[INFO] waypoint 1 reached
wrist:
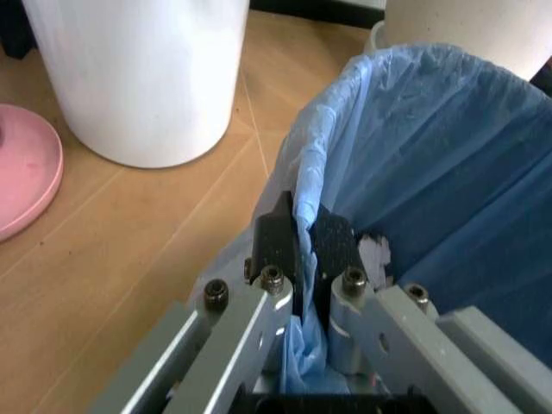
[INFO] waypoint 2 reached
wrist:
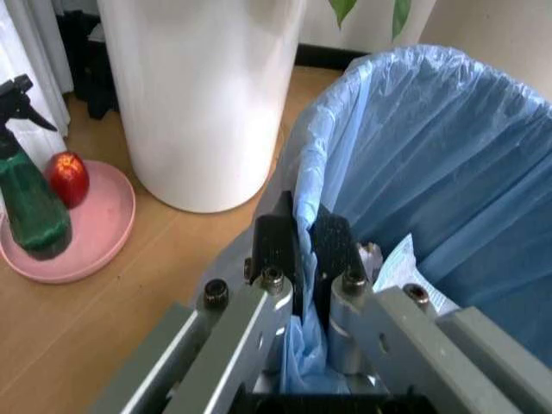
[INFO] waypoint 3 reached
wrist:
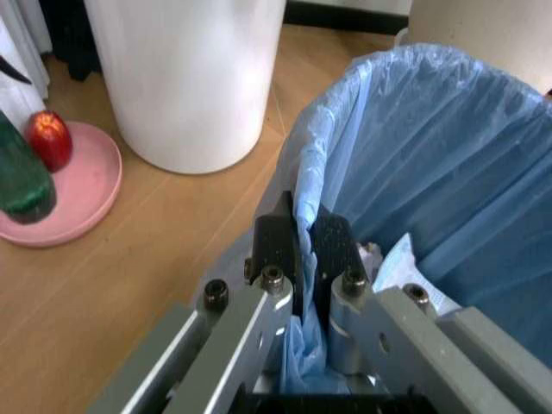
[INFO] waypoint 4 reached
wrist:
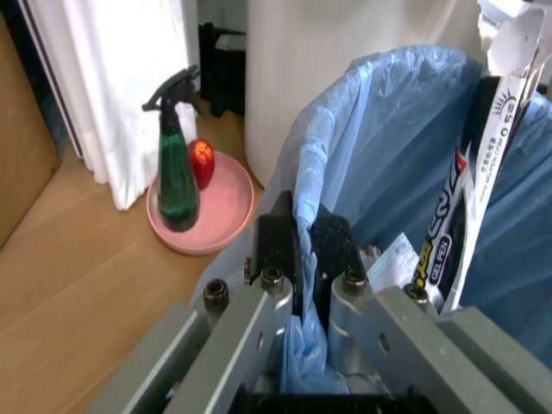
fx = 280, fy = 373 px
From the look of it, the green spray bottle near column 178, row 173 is 48.9 centimeters from the camera.
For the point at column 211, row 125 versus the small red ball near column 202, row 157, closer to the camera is the small red ball near column 202, row 157.
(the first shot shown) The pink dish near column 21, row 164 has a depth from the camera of 45.4 centimeters.
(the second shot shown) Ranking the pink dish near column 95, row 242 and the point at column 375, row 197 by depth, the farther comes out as the pink dish near column 95, row 242.
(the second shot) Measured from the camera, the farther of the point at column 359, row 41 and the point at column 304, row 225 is the point at column 359, row 41.
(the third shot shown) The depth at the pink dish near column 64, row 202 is 49.3 centimeters.
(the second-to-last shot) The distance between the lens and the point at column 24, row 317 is 40.7 centimeters.
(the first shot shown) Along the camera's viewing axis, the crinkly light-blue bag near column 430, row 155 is 18.8 centimeters out.
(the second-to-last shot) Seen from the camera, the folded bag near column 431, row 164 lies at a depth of 21.0 centimeters.
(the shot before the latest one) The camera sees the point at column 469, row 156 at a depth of 19.9 centimeters.
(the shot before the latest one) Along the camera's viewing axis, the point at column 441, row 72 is 16.7 centimeters out.
